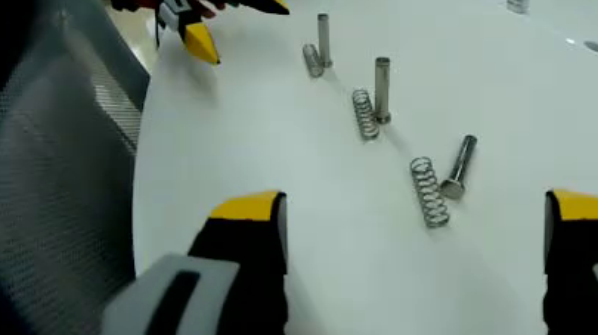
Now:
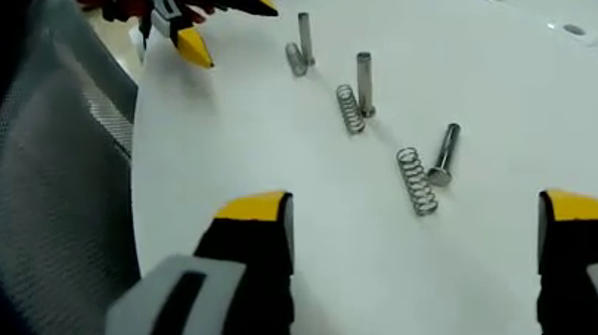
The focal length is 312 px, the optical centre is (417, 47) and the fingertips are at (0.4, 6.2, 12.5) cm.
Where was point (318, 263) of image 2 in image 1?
[317, 265]
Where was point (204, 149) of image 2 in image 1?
[209, 145]
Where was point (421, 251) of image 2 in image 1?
[429, 260]
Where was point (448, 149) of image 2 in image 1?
[463, 162]
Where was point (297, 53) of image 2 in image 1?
[314, 55]
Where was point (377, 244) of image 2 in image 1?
[383, 253]
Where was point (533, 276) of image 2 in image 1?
[540, 277]
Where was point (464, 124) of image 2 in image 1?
[480, 136]
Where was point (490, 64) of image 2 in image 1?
[509, 76]
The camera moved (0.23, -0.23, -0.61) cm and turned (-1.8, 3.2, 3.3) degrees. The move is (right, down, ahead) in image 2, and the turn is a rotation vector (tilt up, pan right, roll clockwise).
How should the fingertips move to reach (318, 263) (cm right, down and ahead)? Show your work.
Same point in image 1: (317, 265)
Lens distortion: too large to triangulate
Depth ≈ 14.0 cm
Right of the camera ≈ -5.7 cm
Down from the camera ≈ 12.3 cm
From the fingertips = (right, down, depth) - fingertips = (-5.7, 12.3, 14.0) - (0.4, 6.2, 12.5) = (-6.1, 6.1, 1.5) cm
Between the fingers? no
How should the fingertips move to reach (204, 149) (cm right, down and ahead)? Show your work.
Same point in image 1: (209, 145)
Lens distortion: too large to triangulate
Depth ≈ 20.1 cm
Right of the camera ≈ -17.4 cm
Down from the camera ≈ 8.4 cm
From the fingertips = (right, down, depth) - fingertips = (-17.4, 8.4, 20.1) - (0.4, 6.2, 12.5) = (-17.8, 2.2, 7.6) cm
Between the fingers? no
